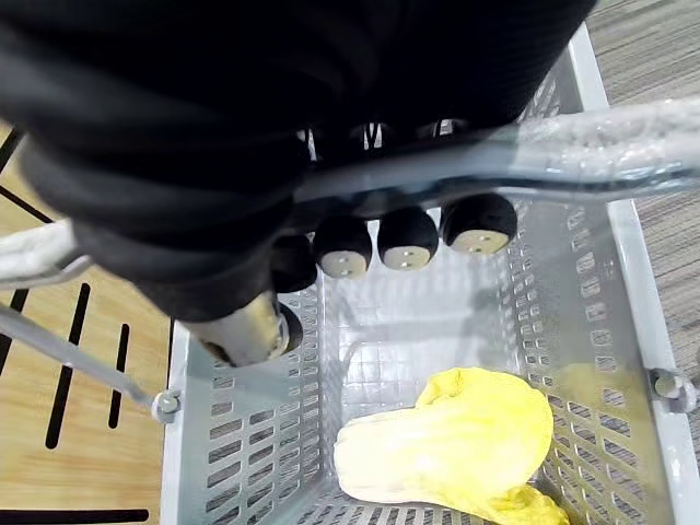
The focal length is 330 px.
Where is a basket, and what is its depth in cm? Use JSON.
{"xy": [533, 292], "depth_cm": 26.0}
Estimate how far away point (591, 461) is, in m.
0.192
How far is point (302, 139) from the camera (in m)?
0.060
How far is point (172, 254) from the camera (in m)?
0.054
